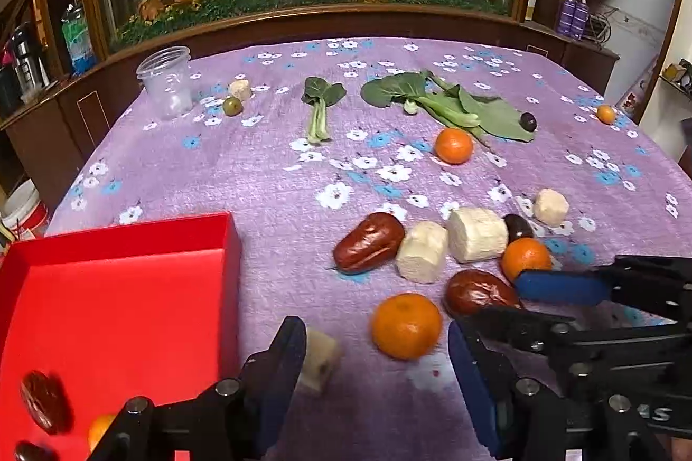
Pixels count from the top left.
the red tray located at x=115, y=295 observed depth (centimetres) = 17.0
width of the tangerine located at x=407, y=325 (centimetres) = 3.6
measured depth of the tangerine located at x=407, y=325 (centimetres) = 15.3
